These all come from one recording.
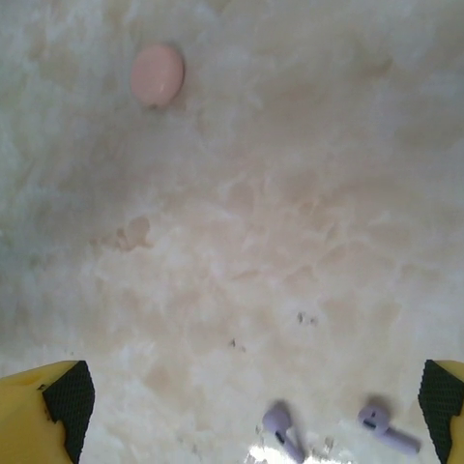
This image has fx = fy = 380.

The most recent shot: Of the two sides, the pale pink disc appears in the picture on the left.
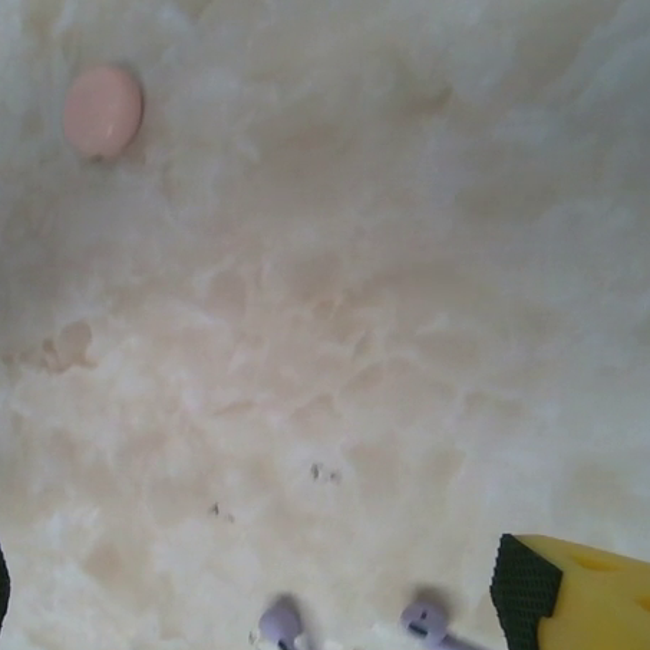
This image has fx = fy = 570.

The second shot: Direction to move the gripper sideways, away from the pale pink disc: right.
